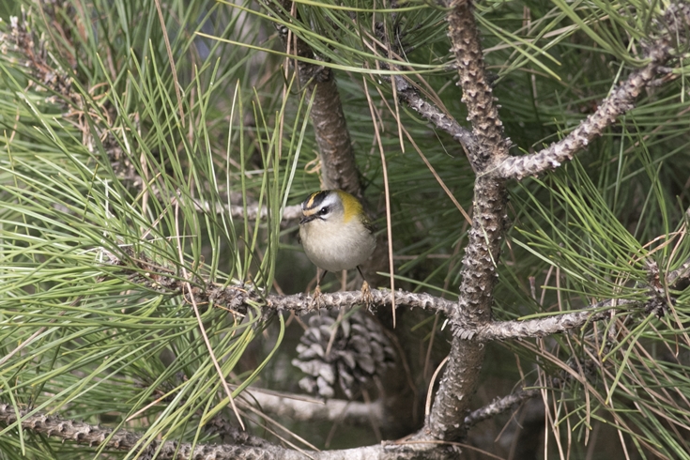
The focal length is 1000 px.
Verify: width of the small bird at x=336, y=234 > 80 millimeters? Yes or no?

no

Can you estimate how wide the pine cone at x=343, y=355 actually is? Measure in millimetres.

56

